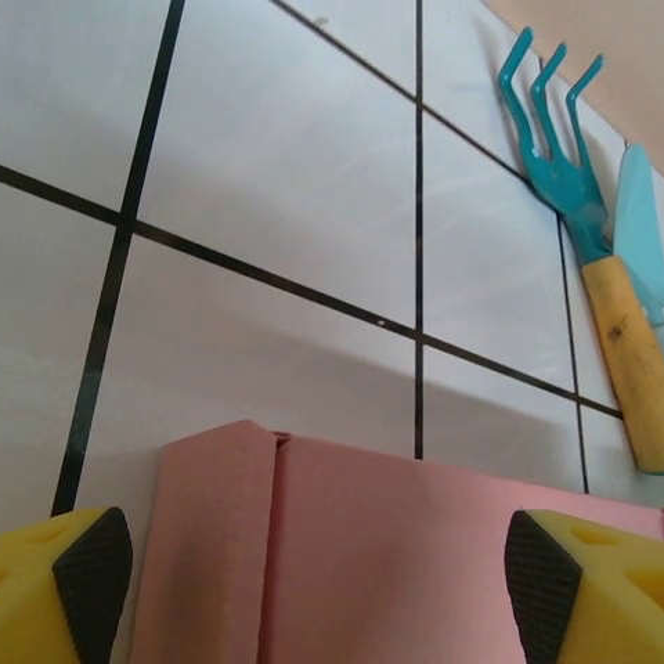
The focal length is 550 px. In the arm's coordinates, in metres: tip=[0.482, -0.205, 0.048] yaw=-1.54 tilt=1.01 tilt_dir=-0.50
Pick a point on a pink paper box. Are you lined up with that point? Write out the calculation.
Pink paper box: at (299, 549)
Going straight down, the gripper lands at: (318, 534)
Offset right in the image ~ -0.007 m
Offset up in the image ~ -0.003 m
Image right, in the arm's axes = (cos(yaw), sin(yaw)) = (cos(-1.54), sin(-1.54)) = (0.031, -1.000)
Image up, in the arm's axes = (-sin(yaw), cos(yaw)) = (1.000, 0.031)
Move = offset right * image right + offset up * image up = -0.007 * (0.031, -1.000) + (-0.003) * (1.000, 0.031) = (-0.003, 0.007) m
Goal = tip + move = (0.482, -0.205) + (-0.003, 0.007) = (0.479, -0.198) m
Distance to move = sqrt((-0.003)**2 + 0.007**2) = 0.008 m
Lined up (within 0.02 m)? 0.008 < 0.02, so yes
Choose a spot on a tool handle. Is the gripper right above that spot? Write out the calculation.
Tool handle: at (655, 418)
Going straight down, the gripper lands at: (318, 534)
Offset right in the image ~ 0.204 m
Offset up in the image ~ 0.050 m
Image right, in the arm's axes = (cos(yaw), sin(yaw)) = (cos(-1.54), sin(-1.54)) = (0.031, -1.000)
Image up, in the arm's axes = (-sin(yaw), cos(yaw)) = (1.000, 0.031)
Move = offset right * image right + offset up * image up = 0.204 * (0.031, -1.000) + 0.050 * (1.000, 0.031) = (0.056, -0.202) m
Goal = tip + move = (0.482, -0.205) + (0.056, -0.202) = (0.538, -0.407) m
Distance to move = sqrt(0.056**2 + (-0.202)**2) = 0.210 m
Lined up (within 0.02 m)? 0.210 >= 0.02, so no
